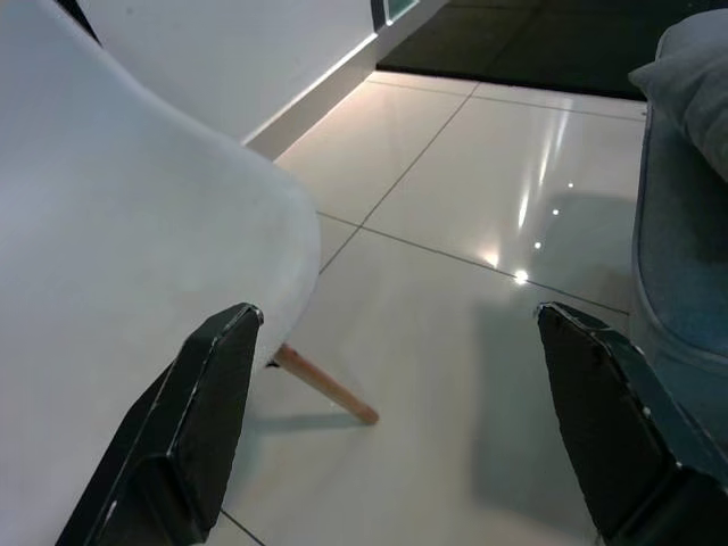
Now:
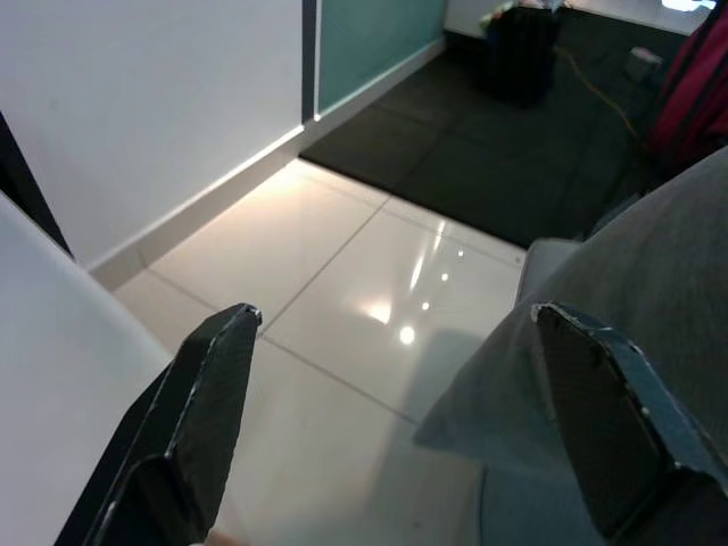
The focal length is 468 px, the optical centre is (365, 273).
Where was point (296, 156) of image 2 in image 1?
[373, 68]
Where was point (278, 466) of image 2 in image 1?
[398, 344]
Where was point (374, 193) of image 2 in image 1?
[461, 84]
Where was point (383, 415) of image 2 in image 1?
[504, 285]
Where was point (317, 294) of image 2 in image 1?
[415, 183]
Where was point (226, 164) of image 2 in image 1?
[305, 78]
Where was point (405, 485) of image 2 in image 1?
[539, 350]
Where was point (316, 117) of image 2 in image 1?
[389, 22]
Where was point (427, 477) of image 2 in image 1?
hidden
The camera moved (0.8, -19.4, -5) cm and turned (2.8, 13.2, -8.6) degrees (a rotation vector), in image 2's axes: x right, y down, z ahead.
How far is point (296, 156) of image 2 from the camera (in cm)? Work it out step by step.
Match in image 1: (373, 68)
Lens distortion: small
With the camera's turn undone = (373, 68) rotated by (-2.8, -13.2, 8.6) degrees = (294, 87)
Shift in y = 87 - 156 = -69 px
Pixels from centre = 87 - 273 = -186 px
Depth = (focal length * move down - pixels from centre * move ahead) / shift = (468 * (-19.4) - (-186) * (-5)) / (-69) = (-9079.2 - 930) / (-69) = -10009.2 / (-69) = 145.1 cm
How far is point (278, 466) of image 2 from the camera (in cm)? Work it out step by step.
Match in image 1: (398, 344)
Lens distortion: small
With the camera's turn undone = (398, 344) rotated by (-2.8, -13.2, 8.6) degrees = (277, 365)
Shift in y = 365 - 466 = -101 px
Pixels from centre = 365 - 273 = 92 px
Depth = (focal length * move down - pixels from centre * move ahead) / shift = (468 * (-19.4) - 92 * (-5)) / (-101) = (-9079.2 - (-460)) / (-101) = -8619.2 / (-101) = 85.3 cm
